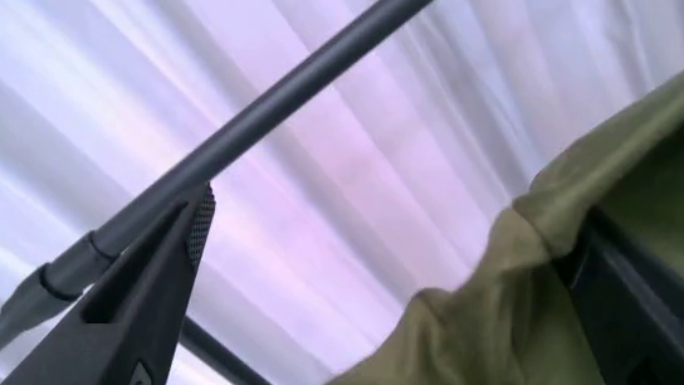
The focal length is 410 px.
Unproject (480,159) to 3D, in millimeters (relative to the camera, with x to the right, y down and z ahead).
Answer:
(393, -94, 1167)

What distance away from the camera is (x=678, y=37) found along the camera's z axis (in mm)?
1280

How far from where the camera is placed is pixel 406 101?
3.584 ft

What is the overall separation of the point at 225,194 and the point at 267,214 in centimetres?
12.4

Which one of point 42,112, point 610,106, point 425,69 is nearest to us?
point 42,112

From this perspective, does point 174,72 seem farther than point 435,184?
No

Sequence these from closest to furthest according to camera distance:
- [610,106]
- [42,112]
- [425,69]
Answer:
[42,112]
[425,69]
[610,106]

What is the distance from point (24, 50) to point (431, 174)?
999 millimetres

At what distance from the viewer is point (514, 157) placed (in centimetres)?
119.1

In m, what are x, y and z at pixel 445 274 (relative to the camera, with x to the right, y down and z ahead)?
(0.336, 0.270, 1.325)

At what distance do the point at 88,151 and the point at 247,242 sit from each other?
0.431 m

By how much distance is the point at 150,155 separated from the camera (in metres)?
0.935

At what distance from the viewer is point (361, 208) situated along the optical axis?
3.820 feet

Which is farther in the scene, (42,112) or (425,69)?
(425,69)

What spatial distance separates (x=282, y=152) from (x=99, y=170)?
1.367 ft

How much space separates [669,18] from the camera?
1.250 m

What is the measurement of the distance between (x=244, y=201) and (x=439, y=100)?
576 mm

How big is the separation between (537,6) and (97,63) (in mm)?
1122

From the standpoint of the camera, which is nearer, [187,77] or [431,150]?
[187,77]

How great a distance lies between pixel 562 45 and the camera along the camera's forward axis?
3.930 ft

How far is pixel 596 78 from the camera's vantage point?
1259mm

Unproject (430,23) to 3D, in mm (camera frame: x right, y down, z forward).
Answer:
(214, -413, 1008)

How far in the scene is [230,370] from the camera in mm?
390
